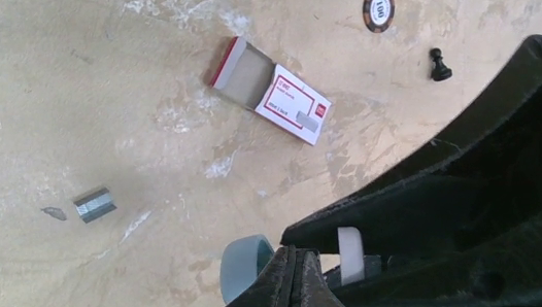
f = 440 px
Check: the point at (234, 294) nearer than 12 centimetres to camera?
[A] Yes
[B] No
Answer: B
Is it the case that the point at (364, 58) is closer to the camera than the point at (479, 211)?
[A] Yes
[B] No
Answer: B
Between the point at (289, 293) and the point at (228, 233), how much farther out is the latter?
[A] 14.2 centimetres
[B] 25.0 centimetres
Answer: B
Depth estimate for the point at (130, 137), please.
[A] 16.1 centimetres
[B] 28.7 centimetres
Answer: B
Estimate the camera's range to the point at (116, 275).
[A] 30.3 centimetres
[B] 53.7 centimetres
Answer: A
